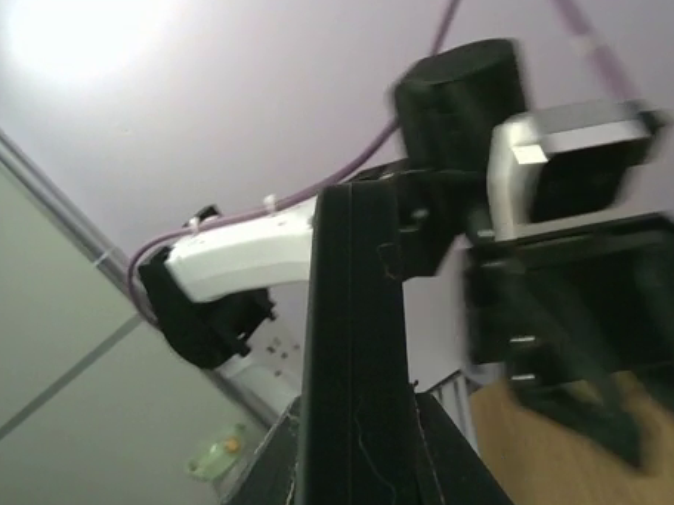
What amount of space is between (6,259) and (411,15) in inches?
28.30

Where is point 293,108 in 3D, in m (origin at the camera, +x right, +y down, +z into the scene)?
(-0.060, -0.199, 0.793)

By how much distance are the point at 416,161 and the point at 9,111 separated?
73.8 centimetres

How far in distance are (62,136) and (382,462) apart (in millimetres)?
894

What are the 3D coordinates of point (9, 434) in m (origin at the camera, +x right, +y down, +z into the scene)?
(-0.576, 0.321, 1.052)

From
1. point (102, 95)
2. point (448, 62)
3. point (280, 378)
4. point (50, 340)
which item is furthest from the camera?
point (50, 340)

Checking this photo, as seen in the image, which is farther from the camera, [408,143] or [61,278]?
[61,278]

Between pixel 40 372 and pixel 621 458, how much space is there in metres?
1.01

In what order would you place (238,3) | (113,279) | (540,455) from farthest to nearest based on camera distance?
(113,279), (238,3), (540,455)

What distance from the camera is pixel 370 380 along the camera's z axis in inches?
2.89

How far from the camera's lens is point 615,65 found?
72.5 cm

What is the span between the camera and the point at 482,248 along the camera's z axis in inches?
10.13

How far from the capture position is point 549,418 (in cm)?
23.7

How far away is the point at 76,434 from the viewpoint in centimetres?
104.4

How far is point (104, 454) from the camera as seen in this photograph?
1054 mm

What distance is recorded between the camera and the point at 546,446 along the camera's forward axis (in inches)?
26.22

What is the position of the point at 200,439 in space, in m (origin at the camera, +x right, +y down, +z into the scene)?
(-0.236, 0.323, 1.027)

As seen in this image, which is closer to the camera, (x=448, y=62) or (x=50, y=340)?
(x=448, y=62)

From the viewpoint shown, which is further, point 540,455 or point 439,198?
point 540,455

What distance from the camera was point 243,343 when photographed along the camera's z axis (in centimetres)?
54.1

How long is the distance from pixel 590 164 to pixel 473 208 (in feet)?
0.41

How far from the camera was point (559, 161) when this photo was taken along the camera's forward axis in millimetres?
197

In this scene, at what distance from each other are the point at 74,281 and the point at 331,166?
45.6cm
